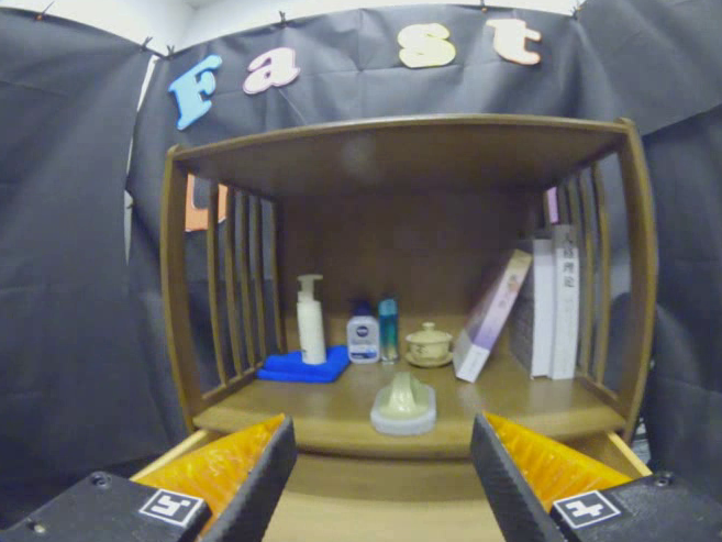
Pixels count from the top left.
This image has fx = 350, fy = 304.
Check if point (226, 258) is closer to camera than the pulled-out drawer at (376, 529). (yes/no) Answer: No
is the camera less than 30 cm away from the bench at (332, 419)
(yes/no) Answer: No
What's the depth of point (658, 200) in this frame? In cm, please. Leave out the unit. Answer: 69.4
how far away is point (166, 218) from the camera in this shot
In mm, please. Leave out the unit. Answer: 401
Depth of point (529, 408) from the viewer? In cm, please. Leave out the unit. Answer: 37.8
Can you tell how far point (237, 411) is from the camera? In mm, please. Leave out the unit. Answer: 421
